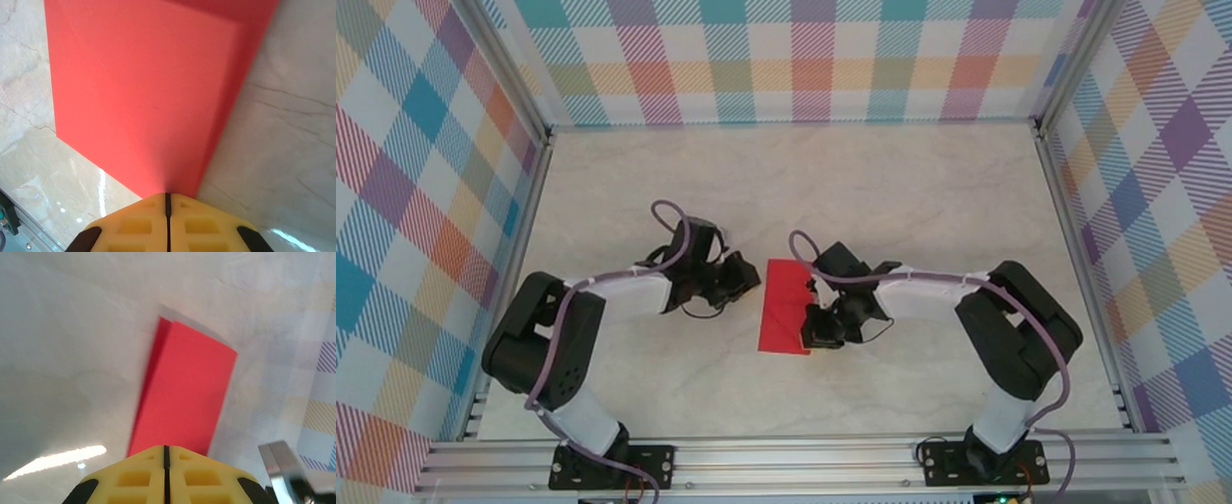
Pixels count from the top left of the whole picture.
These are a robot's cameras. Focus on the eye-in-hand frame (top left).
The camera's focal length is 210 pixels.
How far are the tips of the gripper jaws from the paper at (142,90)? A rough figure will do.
2 in, roughly.
